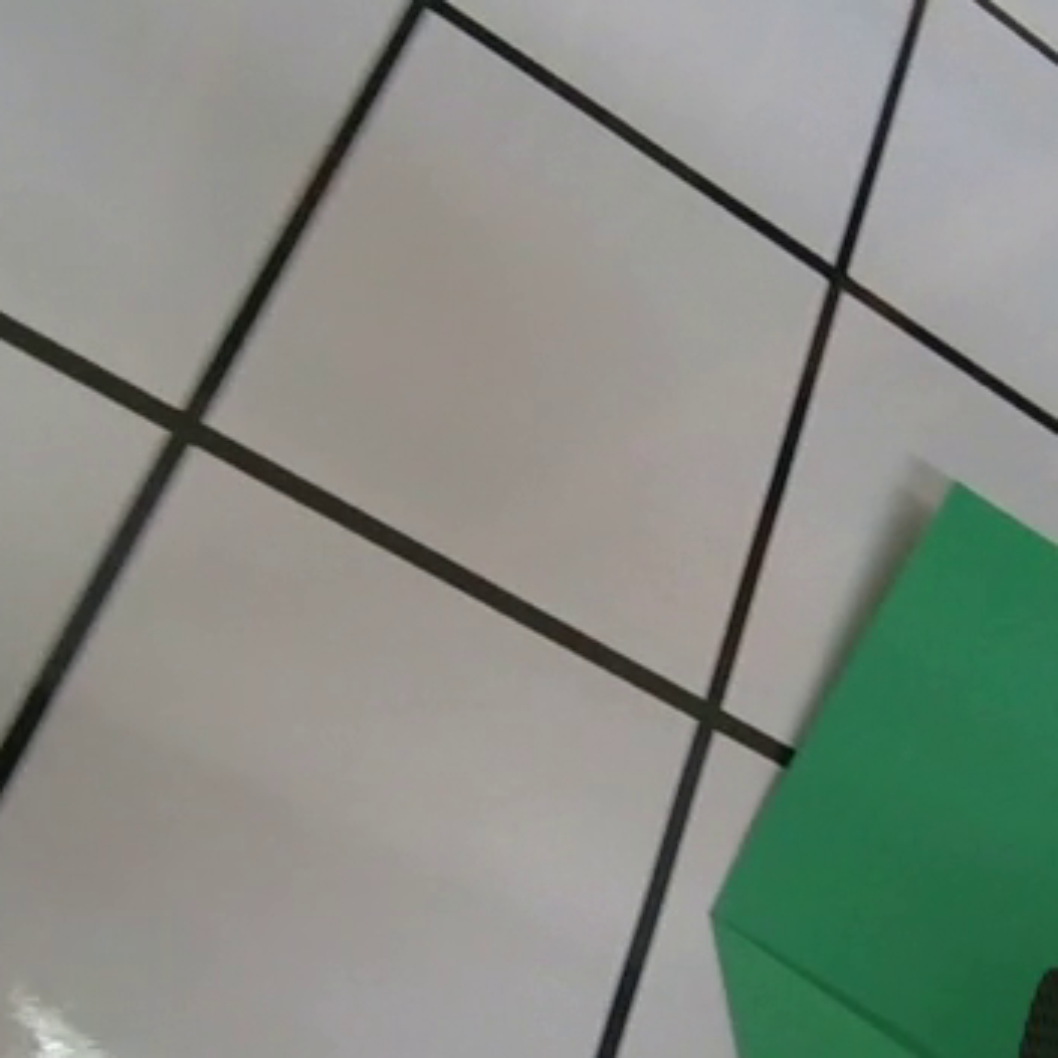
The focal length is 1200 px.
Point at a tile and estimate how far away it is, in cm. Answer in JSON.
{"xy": [311, 866], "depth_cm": 17.2}
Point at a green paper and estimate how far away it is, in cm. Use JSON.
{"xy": [1035, 782], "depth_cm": 22.8}
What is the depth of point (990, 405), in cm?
25.1
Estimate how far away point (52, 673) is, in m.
0.165
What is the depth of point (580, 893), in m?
0.187
